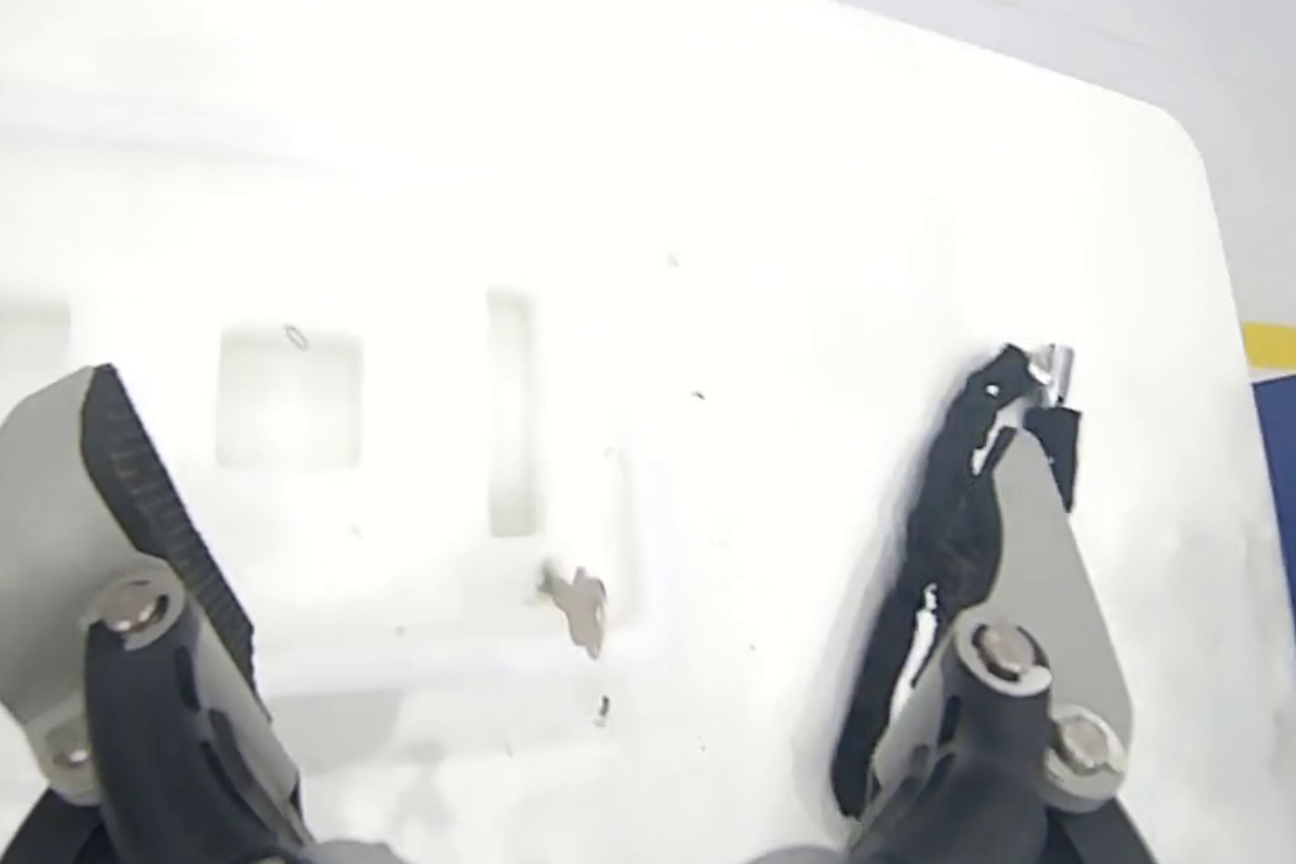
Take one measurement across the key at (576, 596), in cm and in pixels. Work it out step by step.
Real size ≈ 3.9 cm
Opposite edges: (551, 561), (605, 636)
Apparent size = √((605 − 551)² + (636 − 561)²) = 92 px
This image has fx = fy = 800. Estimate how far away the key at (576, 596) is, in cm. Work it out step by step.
Distance from the camera = focal length × real size ÷ apparent size = 800 × 3.9 ÷ 92 = 33.9 cm
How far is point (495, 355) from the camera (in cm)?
33.6
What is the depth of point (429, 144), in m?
0.34
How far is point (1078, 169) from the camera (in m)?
0.52
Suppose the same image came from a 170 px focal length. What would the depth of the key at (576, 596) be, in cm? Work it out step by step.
Distance from the camera = focal length × real size ÷ apparent size = 170 × 3.9 ÷ 92 = 7.2 cm
